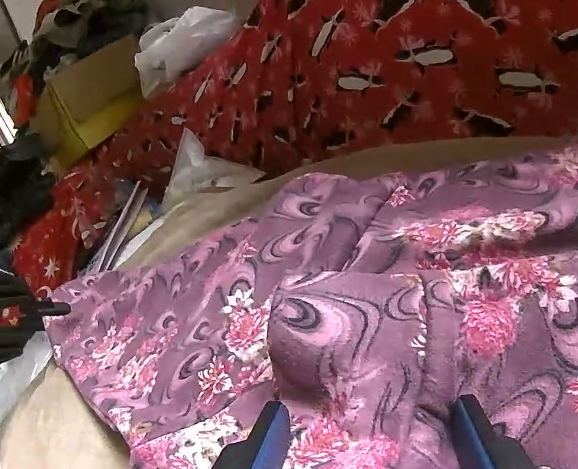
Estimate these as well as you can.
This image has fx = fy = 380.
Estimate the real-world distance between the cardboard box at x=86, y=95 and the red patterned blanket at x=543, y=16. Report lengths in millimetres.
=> 845 millimetres
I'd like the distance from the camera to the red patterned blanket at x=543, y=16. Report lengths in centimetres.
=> 20.6 centimetres
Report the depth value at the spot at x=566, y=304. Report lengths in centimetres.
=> 9.2 centimetres
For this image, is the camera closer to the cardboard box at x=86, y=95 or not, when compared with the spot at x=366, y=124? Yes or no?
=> No
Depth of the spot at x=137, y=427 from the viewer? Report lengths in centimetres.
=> 15.5 centimetres
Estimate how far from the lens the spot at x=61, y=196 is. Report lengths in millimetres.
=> 730 millimetres
